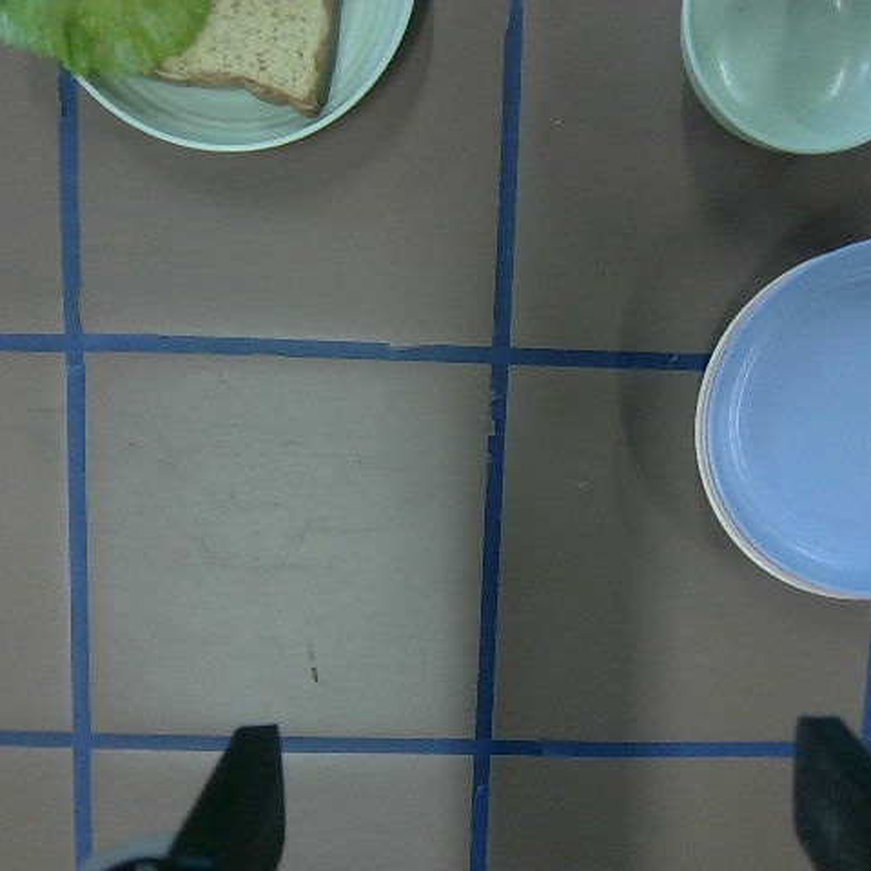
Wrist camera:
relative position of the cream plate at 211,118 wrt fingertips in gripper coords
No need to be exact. 0.15m left, 0.20m up and 0.32m forward.
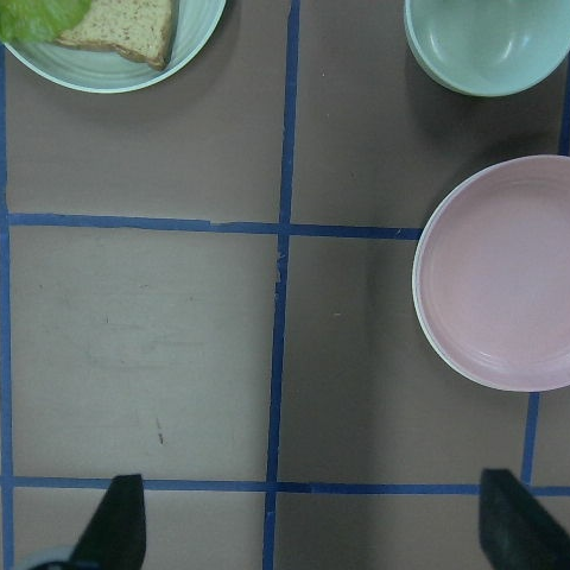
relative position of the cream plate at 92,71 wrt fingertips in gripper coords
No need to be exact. 0.16m left, 0.20m up and 0.31m forward.
